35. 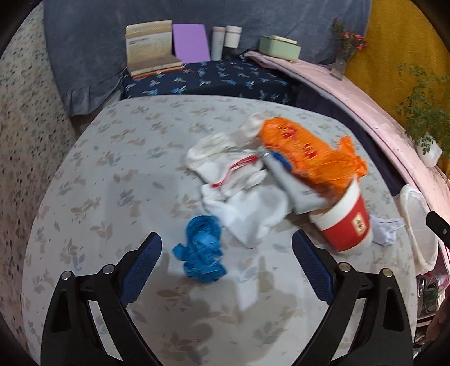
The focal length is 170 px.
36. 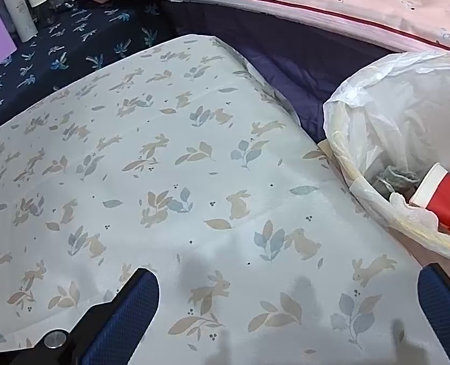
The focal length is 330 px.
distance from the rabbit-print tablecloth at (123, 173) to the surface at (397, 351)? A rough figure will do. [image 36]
26 centimeters.

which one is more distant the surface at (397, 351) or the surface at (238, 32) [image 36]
The surface at (238, 32).

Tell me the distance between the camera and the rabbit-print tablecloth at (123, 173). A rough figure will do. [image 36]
30 centimeters.

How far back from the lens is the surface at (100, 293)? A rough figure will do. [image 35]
5 centimeters.

